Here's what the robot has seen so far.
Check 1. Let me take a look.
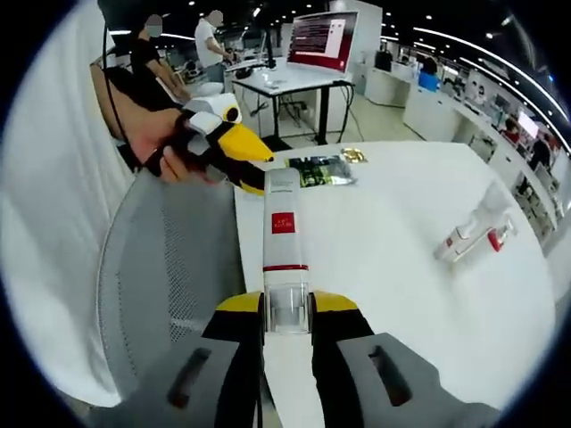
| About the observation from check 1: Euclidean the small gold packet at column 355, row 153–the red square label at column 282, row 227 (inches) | 18 |
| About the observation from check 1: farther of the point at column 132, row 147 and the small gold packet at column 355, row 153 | small gold packet at column 355, row 153 |
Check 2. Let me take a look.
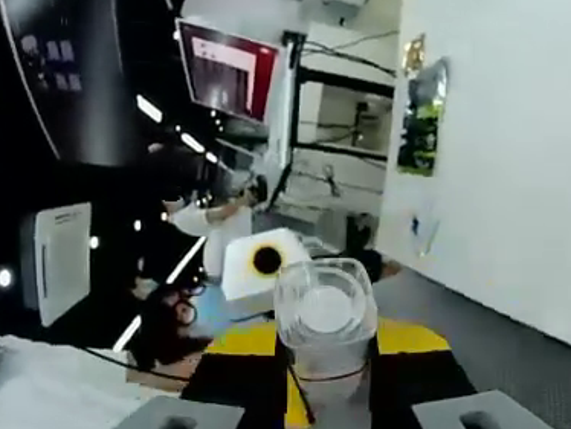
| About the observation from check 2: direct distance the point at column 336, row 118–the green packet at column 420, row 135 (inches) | 80 |
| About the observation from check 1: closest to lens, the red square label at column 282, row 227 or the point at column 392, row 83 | red square label at column 282, row 227 |
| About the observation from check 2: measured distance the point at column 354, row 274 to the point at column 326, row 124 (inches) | 93 |
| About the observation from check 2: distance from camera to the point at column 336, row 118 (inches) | 92 |
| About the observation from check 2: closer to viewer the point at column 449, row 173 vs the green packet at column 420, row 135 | point at column 449, row 173 |
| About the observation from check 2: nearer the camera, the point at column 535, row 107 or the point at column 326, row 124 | point at column 535, row 107 |
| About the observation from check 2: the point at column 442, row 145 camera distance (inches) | 13 |
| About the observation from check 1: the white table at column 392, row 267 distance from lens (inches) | 11 |
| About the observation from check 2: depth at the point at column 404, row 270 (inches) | 16 |
